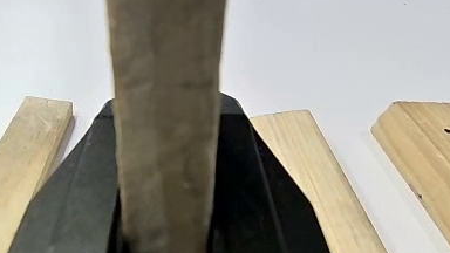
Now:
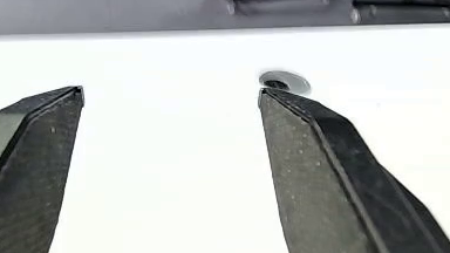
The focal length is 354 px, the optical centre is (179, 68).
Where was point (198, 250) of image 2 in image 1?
[234, 78]
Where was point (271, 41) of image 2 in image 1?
out of view
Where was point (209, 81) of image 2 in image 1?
out of view
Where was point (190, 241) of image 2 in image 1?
[226, 72]
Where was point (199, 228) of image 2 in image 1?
[234, 65]
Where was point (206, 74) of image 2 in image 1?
out of view
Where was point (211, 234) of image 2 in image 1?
[246, 70]
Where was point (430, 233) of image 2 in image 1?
on the gripper
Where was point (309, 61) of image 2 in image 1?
out of view
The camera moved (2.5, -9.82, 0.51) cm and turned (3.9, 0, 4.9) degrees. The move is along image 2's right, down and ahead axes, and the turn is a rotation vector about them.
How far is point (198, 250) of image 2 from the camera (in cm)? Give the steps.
Same point in image 1: (234, 78)
Lens distortion: small
Corrected for the turn = (234, 78) rotated by (-3.9, 0, -4.9) degrees = (236, 97)
Parallax in y = 97 - 250 = -153 px
Pixels from centre = 97 - 68 = 29 px
Depth = (focal length * move down - pixels from centre * move ahead) / parallax = (354 * (-9.82) - 29 * 0.51) / (-153) = (-3476.28 - 14.79) / (-153) = -3491.07 / (-153) = 22.8 cm
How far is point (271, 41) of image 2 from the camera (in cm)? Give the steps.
Same point in image 1: out of view, so can't triangulate
Estimated depth ~ 47.9 cm
